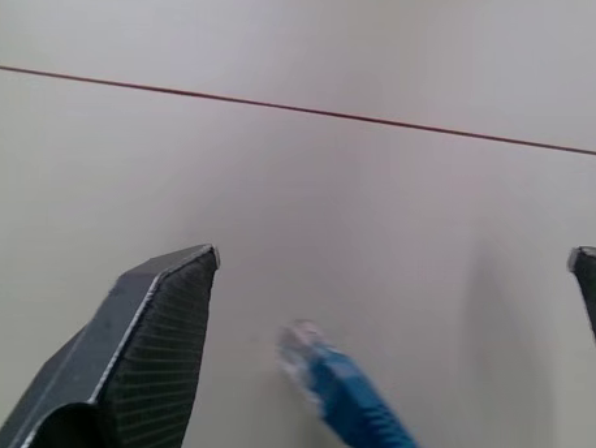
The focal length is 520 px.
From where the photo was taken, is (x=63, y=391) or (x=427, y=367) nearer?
(x=63, y=391)

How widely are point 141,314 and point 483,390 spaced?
0.080 metres

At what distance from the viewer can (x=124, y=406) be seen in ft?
0.200

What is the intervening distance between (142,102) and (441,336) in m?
0.121

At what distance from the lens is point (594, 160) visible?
0.161m

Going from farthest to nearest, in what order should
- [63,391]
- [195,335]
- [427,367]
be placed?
[427,367]
[195,335]
[63,391]

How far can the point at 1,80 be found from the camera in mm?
179

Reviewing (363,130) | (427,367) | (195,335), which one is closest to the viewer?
(195,335)

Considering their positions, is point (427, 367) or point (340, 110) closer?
point (427, 367)

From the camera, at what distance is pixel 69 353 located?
0.062 metres

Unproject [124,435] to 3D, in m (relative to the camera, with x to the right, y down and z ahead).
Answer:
(-0.021, 0.025, 0.061)

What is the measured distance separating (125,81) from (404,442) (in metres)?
0.147

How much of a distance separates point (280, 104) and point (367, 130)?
3.0 cm

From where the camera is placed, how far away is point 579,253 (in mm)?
95

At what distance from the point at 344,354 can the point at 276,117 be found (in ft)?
0.298

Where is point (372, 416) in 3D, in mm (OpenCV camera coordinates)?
(14, 35, 92)

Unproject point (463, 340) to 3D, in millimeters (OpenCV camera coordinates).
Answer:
(39, 27, 119)

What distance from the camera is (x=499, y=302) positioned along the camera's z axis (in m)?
0.126

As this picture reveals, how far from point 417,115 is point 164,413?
13.1 centimetres

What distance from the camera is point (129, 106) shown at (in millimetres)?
171

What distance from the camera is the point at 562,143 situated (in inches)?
6.48

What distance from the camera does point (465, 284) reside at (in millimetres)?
130

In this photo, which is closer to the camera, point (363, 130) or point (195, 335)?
point (195, 335)
